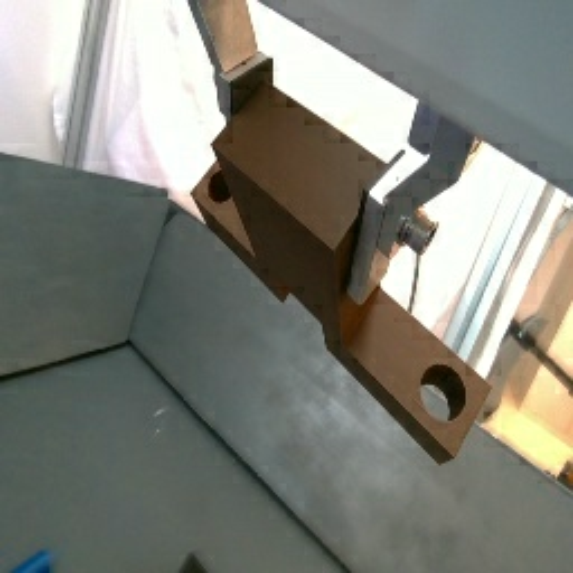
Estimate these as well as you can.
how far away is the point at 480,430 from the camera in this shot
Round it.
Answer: 44cm
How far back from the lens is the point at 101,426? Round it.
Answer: 41cm
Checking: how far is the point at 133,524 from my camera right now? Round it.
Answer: 33cm
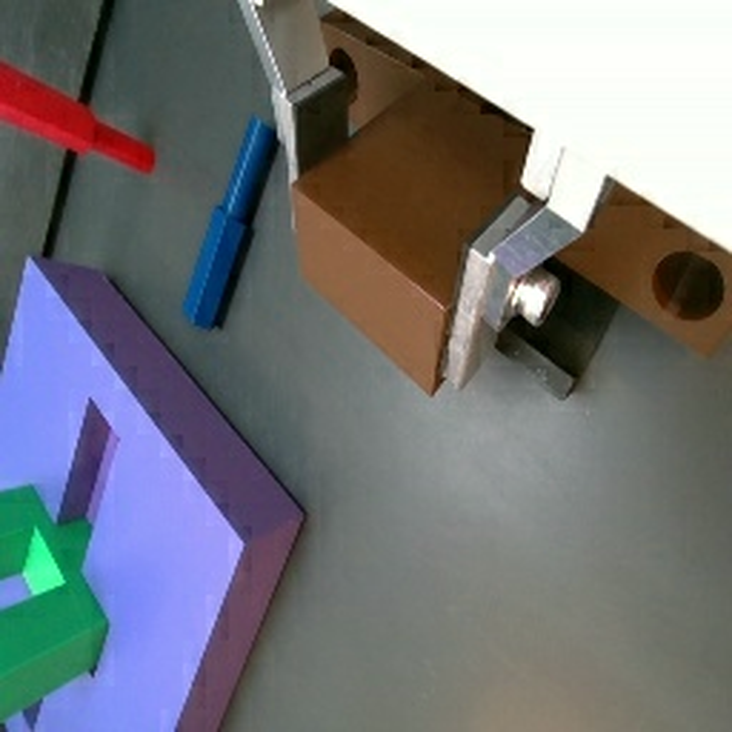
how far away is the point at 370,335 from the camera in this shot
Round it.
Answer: 16cm
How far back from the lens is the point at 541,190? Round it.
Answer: 10cm
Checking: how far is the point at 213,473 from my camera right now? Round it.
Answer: 24cm
